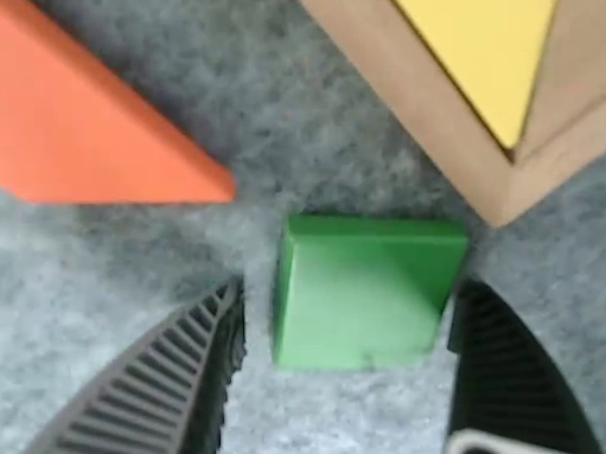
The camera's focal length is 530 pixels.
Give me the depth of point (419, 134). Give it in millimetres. 93 mm.
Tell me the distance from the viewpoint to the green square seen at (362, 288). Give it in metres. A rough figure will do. 0.11 m.
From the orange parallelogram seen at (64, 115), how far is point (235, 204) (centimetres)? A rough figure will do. 3 cm.
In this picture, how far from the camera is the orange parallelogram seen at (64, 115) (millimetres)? 81 mm.
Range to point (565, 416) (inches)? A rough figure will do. 3 in.
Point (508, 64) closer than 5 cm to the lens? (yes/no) No.
